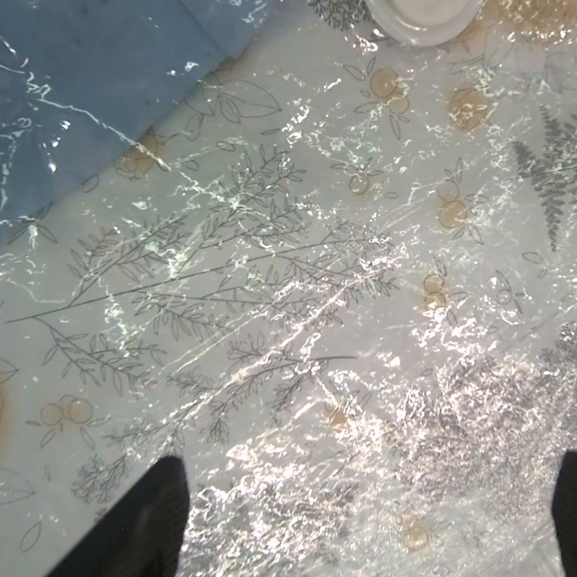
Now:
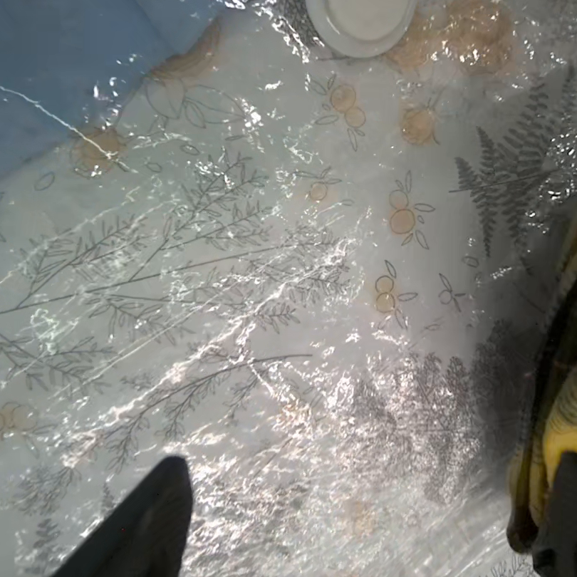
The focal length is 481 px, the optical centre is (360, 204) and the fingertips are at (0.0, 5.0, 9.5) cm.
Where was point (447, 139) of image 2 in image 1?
[503, 121]
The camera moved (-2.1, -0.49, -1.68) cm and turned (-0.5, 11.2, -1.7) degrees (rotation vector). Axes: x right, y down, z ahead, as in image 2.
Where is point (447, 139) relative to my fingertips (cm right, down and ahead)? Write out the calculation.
Same point in image 1: (503, 121)
Lens distortion: small
With the camera's turn undone = (503, 121) rotated by (0.5, -11.2, 1.7) degrees = (408, 123)
Parallax in x = 408 − 447 = -39 px
Pixels from centre = 408 − 360 = 48 px
Depth = (focal length × move right − pixels from centre × move ahead) ÷ parallax = (481 × (-2.1) − 48 × (-1.68)) ÷ (-39) = (-1010.1 − (-80.64)) ÷ (-39) = -929.46 ÷ (-39) = 23.8 cm
Right of the camera ≈ 4.3 cm
Down from the camera ≈ -3.0 cm
Offset = (right, down, depth) − fingertips = (4.3, -3.0, 23.8) − (0.0, 5.0, 9.5) = (4.3, -8.0, 14.3) cm
Would closing now pinch that exact spot? no
